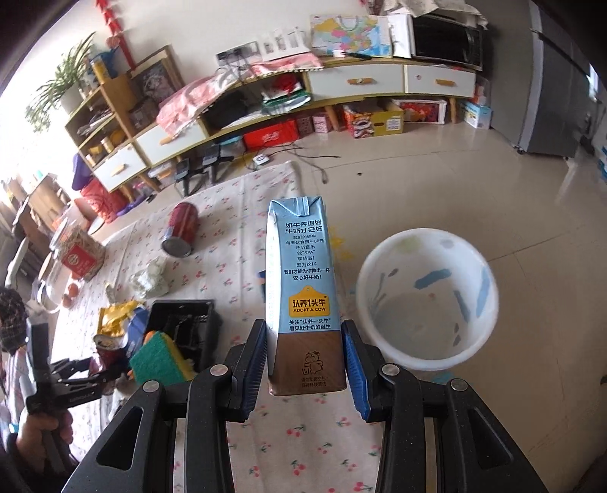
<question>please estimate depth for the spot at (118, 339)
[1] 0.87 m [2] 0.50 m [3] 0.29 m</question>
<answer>[3]</answer>
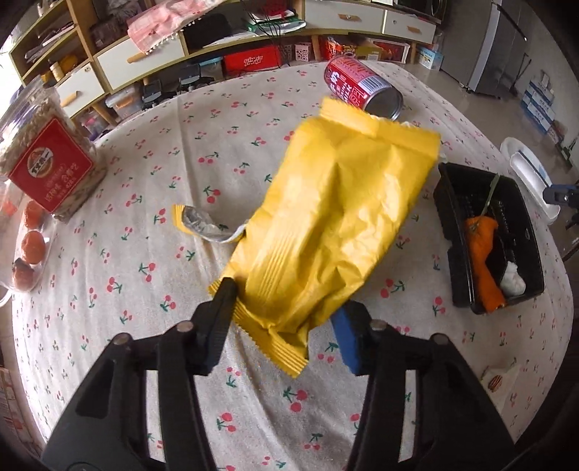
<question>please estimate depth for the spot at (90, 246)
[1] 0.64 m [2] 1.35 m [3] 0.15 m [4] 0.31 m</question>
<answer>[3]</answer>
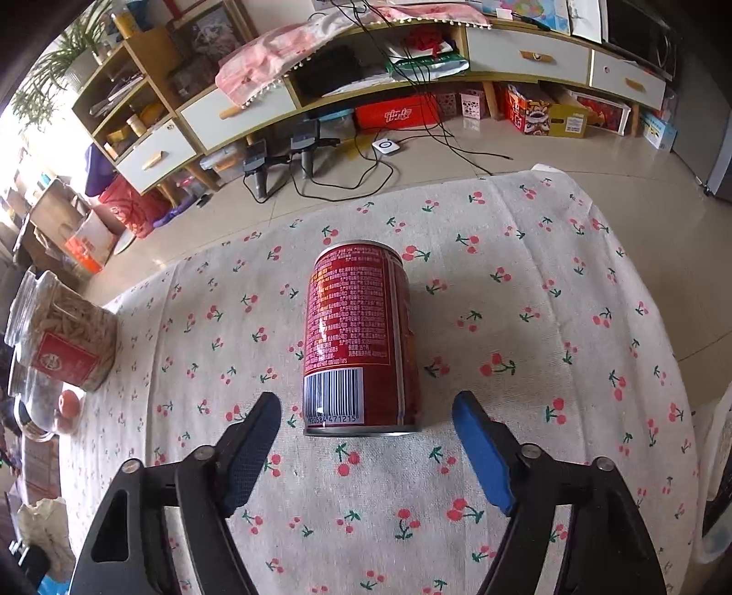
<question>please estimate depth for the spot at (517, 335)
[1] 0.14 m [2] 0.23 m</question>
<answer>[1]</answer>
